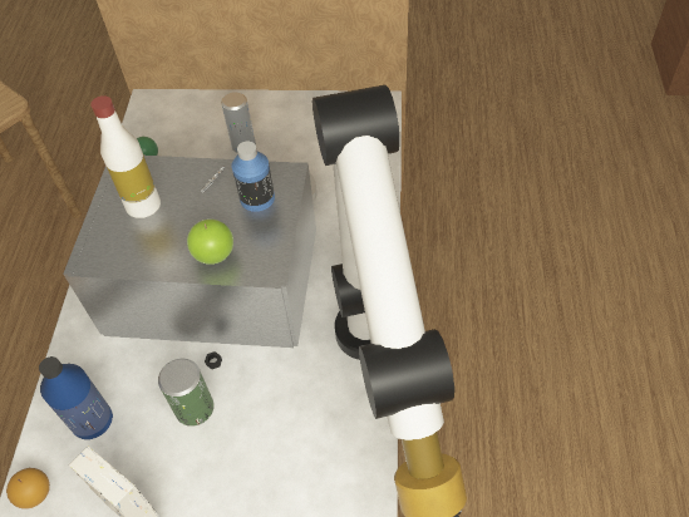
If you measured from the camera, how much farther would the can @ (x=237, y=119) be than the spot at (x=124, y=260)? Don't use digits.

thirty-one centimetres

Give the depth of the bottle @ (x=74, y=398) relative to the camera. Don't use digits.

one hundred fourteen centimetres

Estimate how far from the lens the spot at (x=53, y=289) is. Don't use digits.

two hundred twenty-three centimetres

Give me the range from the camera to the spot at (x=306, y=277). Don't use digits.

one hundred thirty-nine centimetres

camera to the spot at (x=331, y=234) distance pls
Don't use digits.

one hundred forty-eight centimetres

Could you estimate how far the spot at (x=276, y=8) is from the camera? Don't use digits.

one hundred fifty-five centimetres

